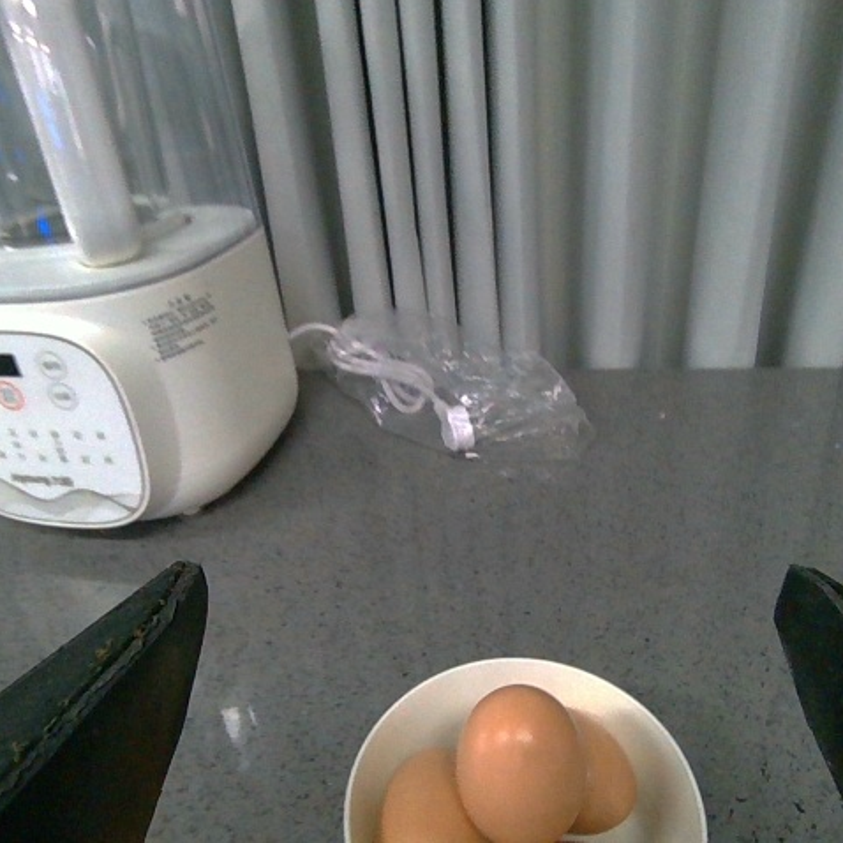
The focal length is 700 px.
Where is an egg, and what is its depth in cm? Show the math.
Location: (521, 762)
Opposite edges: (457, 763), (584, 763)
Apparent size = 584 - 457 = 127 px
Physical size ≈ 4.0 cm
Distance from the camera = focal length × physical size / apparent size = 700 × 4.0 / 127 = 22.0 cm
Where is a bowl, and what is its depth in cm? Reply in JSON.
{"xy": [427, 718], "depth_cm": 27.0}
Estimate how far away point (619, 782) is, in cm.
24.8
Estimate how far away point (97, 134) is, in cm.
36.2
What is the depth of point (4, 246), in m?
0.42
